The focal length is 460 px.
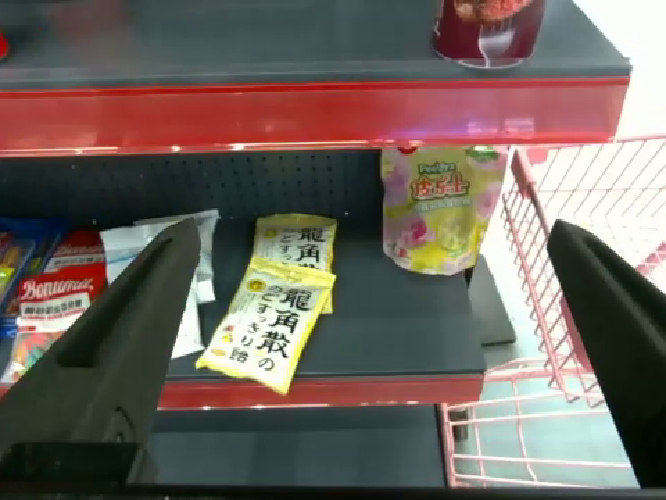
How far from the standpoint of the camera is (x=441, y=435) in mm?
937

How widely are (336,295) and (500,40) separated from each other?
474mm

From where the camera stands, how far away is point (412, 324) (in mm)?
657

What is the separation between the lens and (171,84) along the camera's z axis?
0.285 metres

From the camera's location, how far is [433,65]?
0.281 meters

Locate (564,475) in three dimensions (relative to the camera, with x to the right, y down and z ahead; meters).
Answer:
(0.489, 0.478, 0.960)

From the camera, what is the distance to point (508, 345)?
1244 millimetres

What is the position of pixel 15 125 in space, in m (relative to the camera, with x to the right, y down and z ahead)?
(-0.204, -0.080, 0.296)

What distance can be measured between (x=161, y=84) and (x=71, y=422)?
0.850ft

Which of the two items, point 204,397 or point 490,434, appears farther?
point 490,434

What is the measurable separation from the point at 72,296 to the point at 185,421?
0.453m

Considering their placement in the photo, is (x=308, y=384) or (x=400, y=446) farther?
(x=400, y=446)

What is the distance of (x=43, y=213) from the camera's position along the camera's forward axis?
0.782 metres

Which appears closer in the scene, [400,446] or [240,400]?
[240,400]

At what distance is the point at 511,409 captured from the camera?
3.473 feet

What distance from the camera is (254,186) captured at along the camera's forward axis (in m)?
0.752

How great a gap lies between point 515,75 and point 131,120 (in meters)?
0.244
